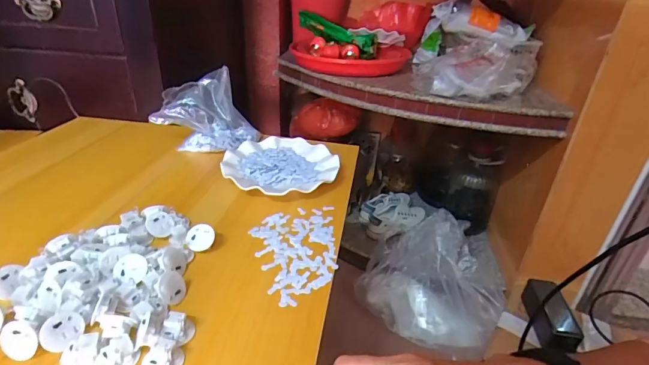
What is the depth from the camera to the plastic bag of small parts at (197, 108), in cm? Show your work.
Edge pixels: (148, 120), (231, 86)
Physical size across the line of sight ≈ 16.0 cm
Apparent size = sqrt((231 - 148)^2 + (120 - 86)^2) = 90 px
Focal length ≈ 380 px
Distance from the camera = focal length * physical size / apparent size = 380 * 16.0 / 90 = 67.6 cm
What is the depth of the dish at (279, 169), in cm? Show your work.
Edge pixels: (220, 162), (339, 169)
Physical size across the line of sight ≈ 19.2 cm
Apparent size = sqrt((339 - 220)^2 + (169 - 162)^2) = 119 px
Distance from the camera = focal length * physical size / apparent size = 380 * 19.2 / 119 = 61.3 cm
